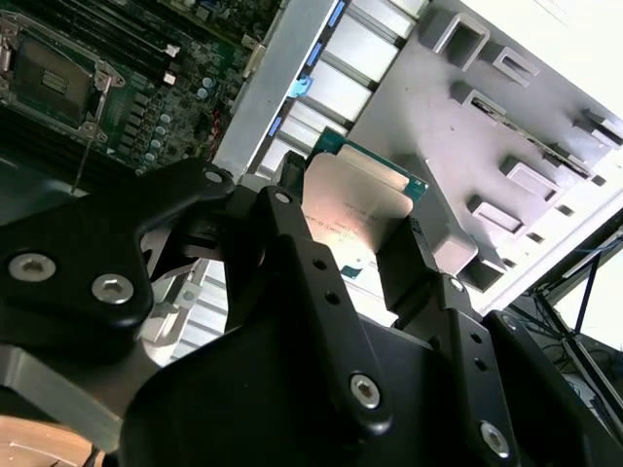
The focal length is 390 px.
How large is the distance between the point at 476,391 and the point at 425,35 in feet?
0.96

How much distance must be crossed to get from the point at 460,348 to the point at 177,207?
74 mm

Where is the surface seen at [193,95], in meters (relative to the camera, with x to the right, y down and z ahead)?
(-0.098, -0.113, 0.320)

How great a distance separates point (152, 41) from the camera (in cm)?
29.7

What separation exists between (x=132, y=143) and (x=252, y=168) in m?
0.11

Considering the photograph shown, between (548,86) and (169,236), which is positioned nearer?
(169,236)

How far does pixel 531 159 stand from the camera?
35.8 cm

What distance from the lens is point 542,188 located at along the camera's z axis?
1.191ft

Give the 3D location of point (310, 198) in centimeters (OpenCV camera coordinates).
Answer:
(0.0, -1.2, 14.3)

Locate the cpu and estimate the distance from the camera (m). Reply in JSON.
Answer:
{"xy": [355, 199], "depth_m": 0.144}

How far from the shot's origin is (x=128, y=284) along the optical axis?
68mm

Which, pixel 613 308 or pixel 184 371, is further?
pixel 613 308

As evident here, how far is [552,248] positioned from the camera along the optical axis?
16.68 inches

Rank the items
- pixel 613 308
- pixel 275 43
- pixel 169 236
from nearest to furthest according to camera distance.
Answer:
pixel 169 236
pixel 275 43
pixel 613 308

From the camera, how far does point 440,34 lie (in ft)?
0.90

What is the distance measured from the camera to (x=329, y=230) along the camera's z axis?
0.493 ft

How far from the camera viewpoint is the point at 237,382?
6.3 cm

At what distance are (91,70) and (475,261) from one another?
410mm
